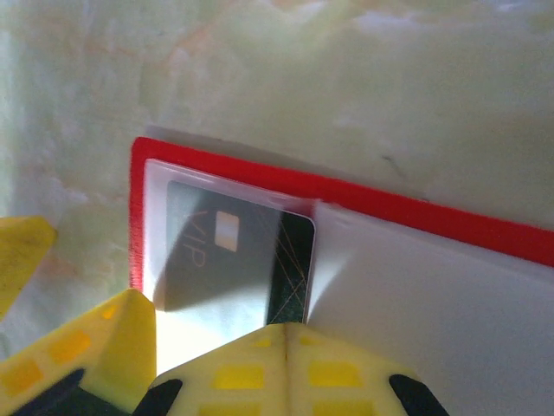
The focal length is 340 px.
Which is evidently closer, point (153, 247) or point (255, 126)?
point (255, 126)

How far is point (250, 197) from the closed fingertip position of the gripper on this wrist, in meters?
0.042

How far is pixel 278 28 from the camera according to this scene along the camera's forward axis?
0.090 metres

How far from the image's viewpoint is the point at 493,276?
0.227 feet

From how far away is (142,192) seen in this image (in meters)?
0.129

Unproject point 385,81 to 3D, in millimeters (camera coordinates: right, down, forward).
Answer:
(24, -29, 77)

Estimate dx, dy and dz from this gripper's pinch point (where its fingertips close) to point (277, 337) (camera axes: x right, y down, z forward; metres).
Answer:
(-0.002, -0.005, -0.012)

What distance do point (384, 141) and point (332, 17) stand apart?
3.3 cm

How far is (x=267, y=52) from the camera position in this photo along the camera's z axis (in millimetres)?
93

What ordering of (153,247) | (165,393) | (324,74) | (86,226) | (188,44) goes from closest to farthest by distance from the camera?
(165,393), (324,74), (188,44), (153,247), (86,226)

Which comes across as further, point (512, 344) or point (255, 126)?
point (255, 126)

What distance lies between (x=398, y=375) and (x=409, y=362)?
0.79 inches

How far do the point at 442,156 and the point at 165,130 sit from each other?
0.091 meters

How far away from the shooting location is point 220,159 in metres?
0.105

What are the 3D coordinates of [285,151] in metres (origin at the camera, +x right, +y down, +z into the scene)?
(0.002, -0.016, 0.095)

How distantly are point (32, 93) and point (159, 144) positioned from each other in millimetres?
105

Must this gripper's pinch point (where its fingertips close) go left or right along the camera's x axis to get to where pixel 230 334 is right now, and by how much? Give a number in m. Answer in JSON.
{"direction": "left", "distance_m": 0.018}

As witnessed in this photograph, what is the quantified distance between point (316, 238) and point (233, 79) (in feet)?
0.175

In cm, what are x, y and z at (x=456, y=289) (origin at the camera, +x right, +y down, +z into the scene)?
(3.9, 1.8, 7.3)

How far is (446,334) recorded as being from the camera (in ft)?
0.249

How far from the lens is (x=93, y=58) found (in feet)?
0.452

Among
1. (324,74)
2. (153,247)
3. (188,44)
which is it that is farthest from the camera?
(153,247)

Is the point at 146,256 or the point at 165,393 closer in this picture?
the point at 165,393

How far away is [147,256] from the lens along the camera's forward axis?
13.3 centimetres

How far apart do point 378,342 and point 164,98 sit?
103mm

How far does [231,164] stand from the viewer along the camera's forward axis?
103 millimetres

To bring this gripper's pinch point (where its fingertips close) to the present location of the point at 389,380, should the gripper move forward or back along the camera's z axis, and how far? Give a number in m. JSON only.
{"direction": "back", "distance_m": 0.031}
